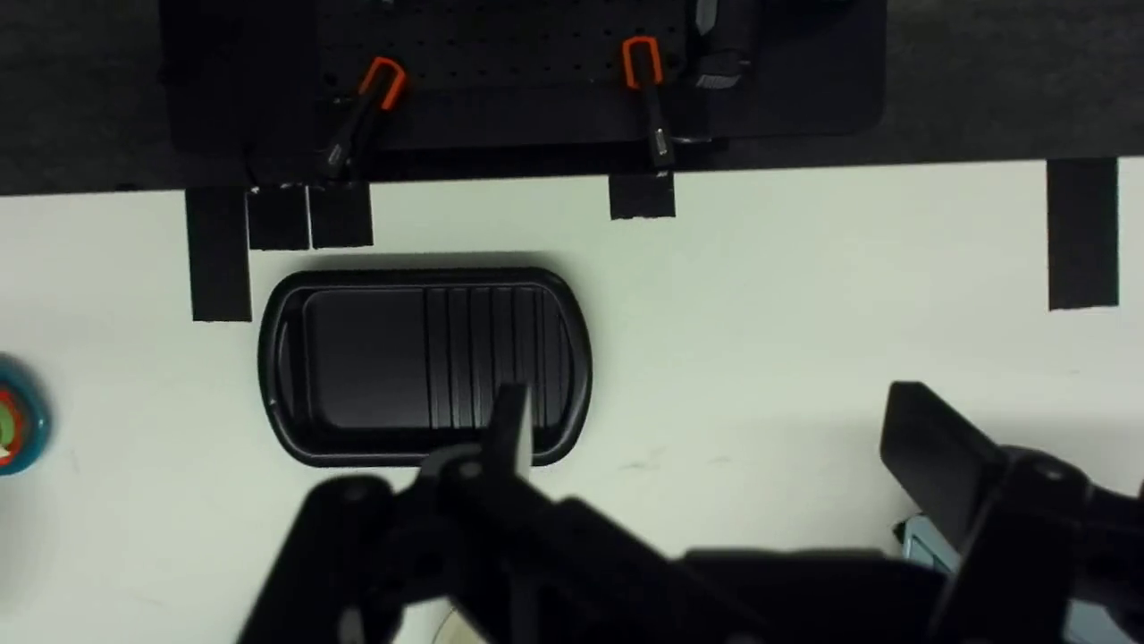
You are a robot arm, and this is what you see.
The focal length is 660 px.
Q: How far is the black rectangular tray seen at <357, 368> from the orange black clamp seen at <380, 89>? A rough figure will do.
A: ~9 inches
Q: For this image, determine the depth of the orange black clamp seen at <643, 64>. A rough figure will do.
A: ~20 inches
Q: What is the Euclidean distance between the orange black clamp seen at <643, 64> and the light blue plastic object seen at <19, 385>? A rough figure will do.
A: ~23 inches
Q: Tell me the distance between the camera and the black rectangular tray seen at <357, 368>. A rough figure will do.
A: ~21 inches
